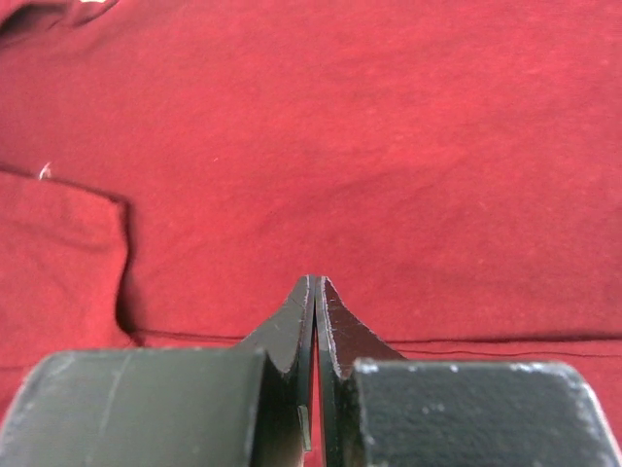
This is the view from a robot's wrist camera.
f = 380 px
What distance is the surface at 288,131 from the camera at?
22.6 cm
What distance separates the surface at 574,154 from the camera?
20.2 cm
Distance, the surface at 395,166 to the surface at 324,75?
6.6 cm
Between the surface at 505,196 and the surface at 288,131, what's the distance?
12.9 cm
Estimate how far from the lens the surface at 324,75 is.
21.7 cm
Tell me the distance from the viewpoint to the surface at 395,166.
21.9 cm
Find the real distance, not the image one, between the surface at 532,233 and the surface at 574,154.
4.7 cm
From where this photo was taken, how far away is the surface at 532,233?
21.4 cm
